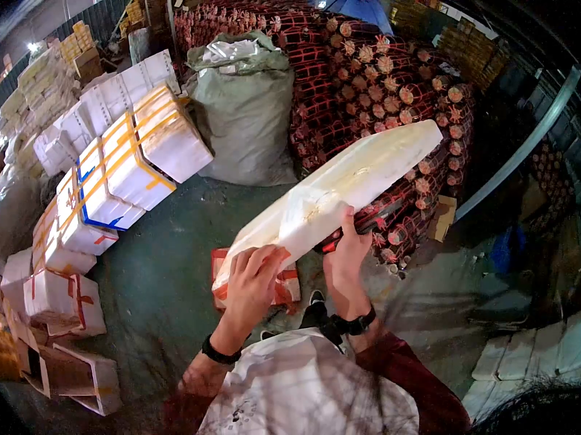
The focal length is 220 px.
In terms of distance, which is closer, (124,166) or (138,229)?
(124,166)

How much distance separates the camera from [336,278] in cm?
36.0

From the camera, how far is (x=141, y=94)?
138.5cm

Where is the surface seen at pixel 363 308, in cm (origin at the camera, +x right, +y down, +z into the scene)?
(12.9, 16.2, 35.8)

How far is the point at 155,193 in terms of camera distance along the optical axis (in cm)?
130.5

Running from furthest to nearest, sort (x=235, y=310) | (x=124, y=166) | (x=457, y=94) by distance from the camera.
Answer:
(x=457, y=94)
(x=124, y=166)
(x=235, y=310)

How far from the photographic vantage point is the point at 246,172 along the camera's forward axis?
1602mm

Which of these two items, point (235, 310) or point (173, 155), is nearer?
point (235, 310)

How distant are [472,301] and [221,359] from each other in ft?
6.931

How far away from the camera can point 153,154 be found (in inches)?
42.77

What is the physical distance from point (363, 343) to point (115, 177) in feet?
4.686

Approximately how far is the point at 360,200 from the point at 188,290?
1574mm

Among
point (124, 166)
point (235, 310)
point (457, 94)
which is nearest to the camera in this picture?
point (235, 310)

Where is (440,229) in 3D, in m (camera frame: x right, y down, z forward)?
(1.321, 0.109, 1.652)

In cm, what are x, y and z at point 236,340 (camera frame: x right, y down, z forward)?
(-9.0, 20.5, 32.3)

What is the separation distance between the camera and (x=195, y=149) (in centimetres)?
125.0

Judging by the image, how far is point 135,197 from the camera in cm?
122.4

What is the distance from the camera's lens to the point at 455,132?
4.466ft

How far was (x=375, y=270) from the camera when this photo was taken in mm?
1629

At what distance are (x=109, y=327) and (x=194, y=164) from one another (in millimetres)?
1514

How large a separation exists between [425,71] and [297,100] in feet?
3.694

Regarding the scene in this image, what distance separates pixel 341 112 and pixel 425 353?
7.195ft
